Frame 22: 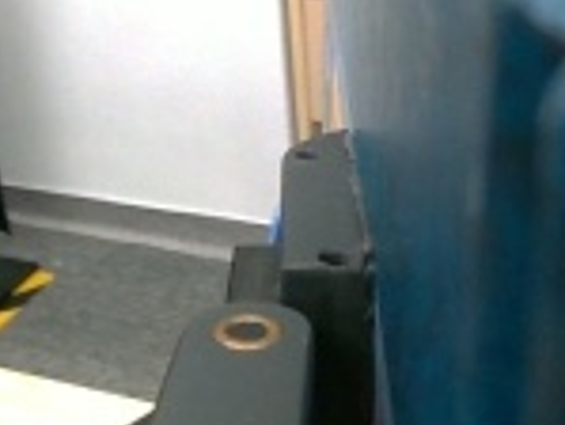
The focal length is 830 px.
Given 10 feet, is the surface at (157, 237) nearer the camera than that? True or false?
true

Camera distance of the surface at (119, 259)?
6.1 feet

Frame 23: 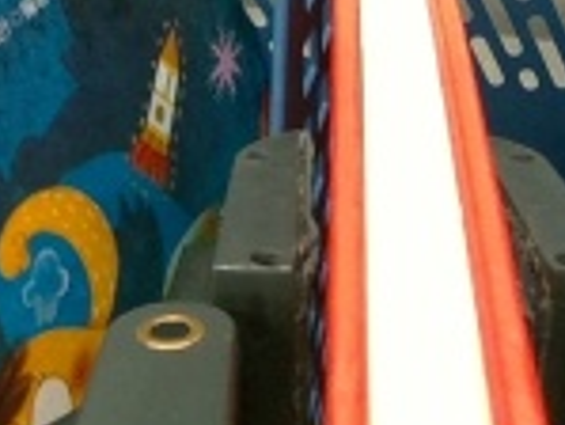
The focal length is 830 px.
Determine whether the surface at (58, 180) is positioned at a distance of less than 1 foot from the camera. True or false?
true

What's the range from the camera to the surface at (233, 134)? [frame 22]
5.6 feet

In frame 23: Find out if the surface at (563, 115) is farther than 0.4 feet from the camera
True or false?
true

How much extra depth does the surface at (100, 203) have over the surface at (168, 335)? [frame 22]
1.1 feet

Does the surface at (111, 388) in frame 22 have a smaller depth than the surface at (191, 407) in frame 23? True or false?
false

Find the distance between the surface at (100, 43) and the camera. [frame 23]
0.6 feet

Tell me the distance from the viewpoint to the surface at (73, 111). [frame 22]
6.0 feet

